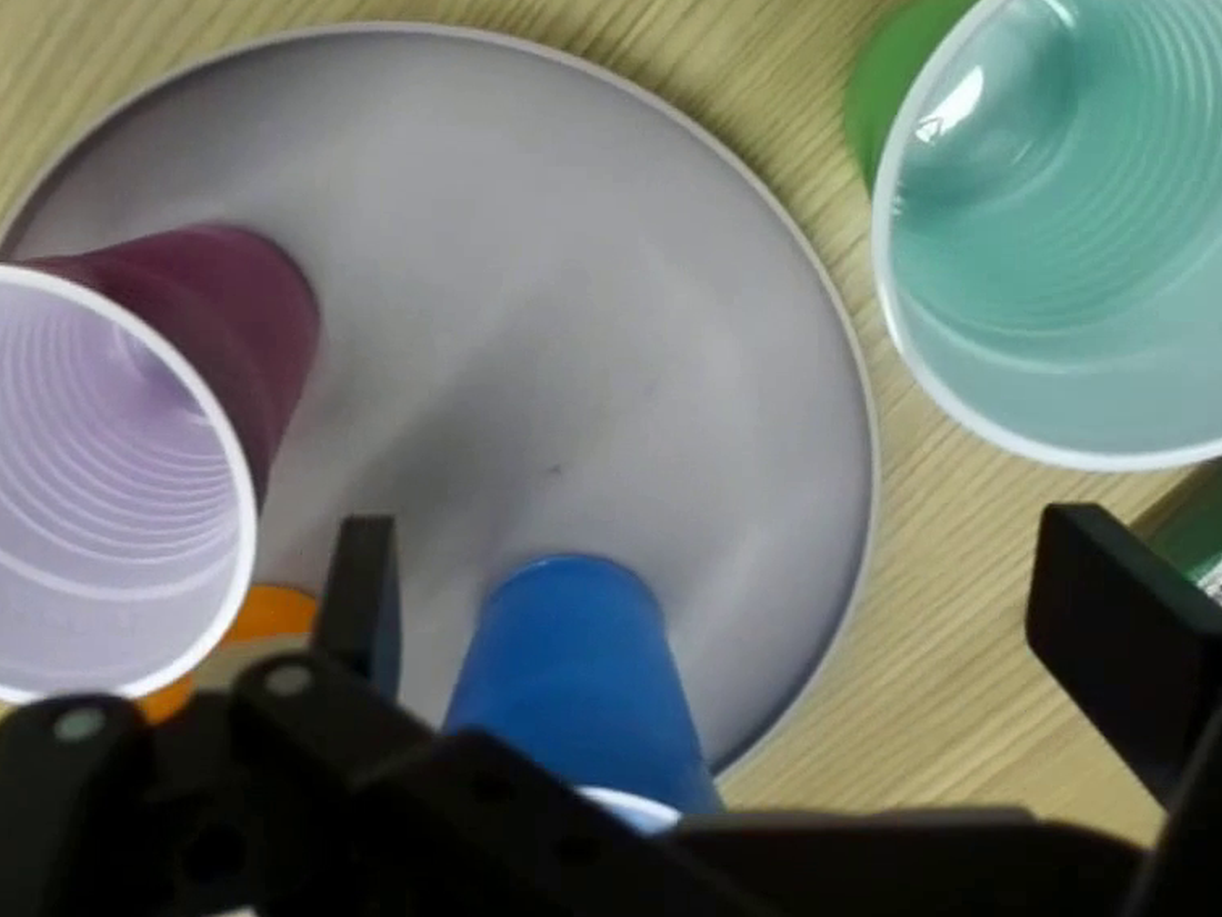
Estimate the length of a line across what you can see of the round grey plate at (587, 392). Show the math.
Actual size ≈ 25.1 cm
Opposite edges: (241, 49), (780, 716)
Size in pixels = sqrt((780 - 241)^2 + (716 - 49)^2) = 858 px
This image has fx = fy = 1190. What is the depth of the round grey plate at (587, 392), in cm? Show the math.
Depth = focal length * actual size / size in pixels = 1190 * 25.1 / 858 = 34.8 cm
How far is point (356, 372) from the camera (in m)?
0.34
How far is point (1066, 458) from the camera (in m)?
0.21
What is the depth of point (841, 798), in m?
0.39
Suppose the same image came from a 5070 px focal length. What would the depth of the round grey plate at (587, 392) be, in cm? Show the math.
Depth = focal length * actual size / size in pixels = 5070 * 25.1 / 858 = 148.3 cm
